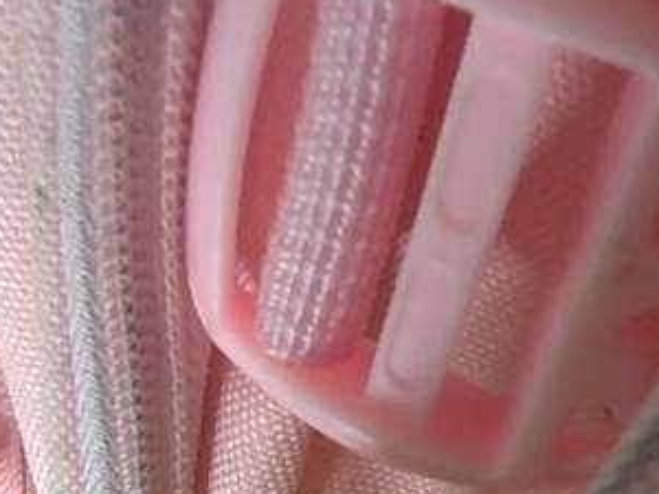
How far into the scene is point (400, 51), counting from the camera? Round it. Tell me briefly.
About 7 cm from the camera.
What depth does the camera see point (150, 227) at? Round it. Tell me briefly.
I'd estimate 8 cm.
what is distance of point (280, 352) to the camera
Round it. Tell me briefly.
It's roughly 8 cm from the lens.
